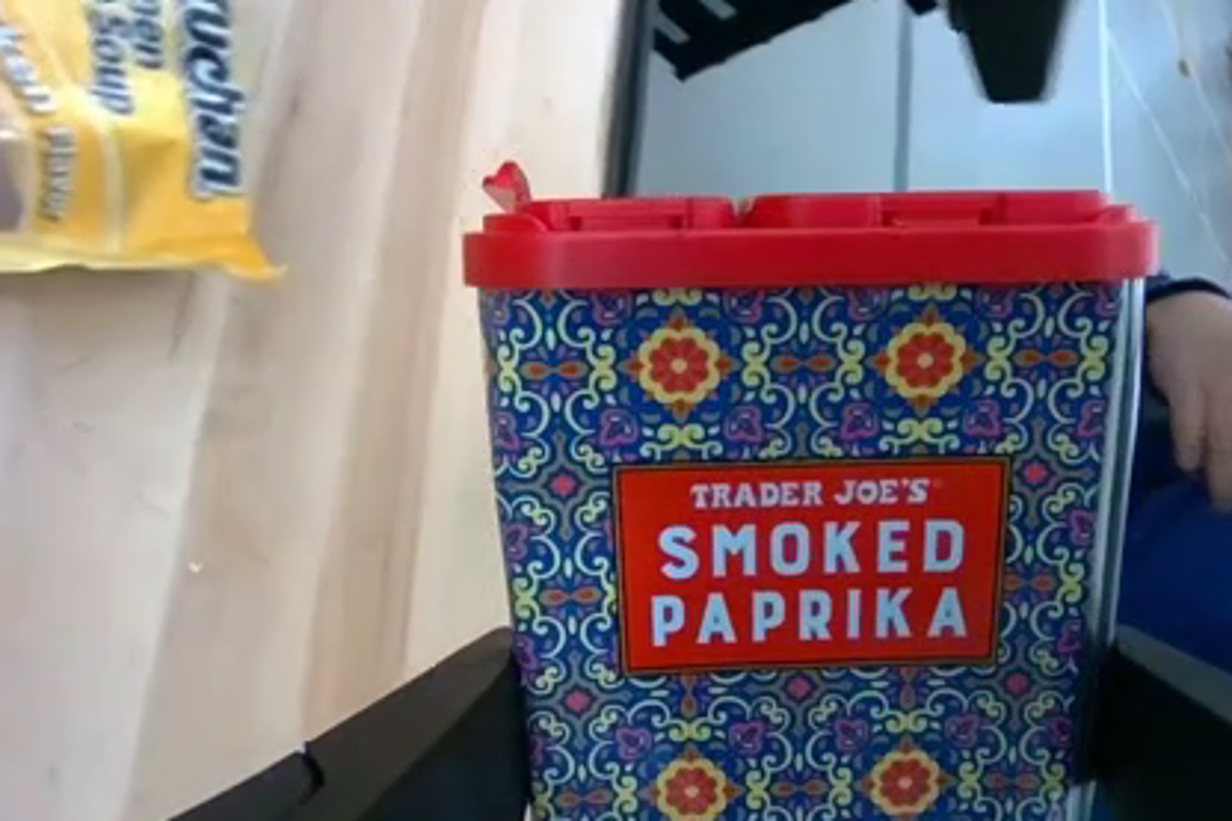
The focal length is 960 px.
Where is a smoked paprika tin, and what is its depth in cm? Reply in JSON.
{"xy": [815, 380], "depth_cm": 8.5}
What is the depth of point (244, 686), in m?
0.28
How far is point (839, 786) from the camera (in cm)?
9.5
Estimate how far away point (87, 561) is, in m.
0.25
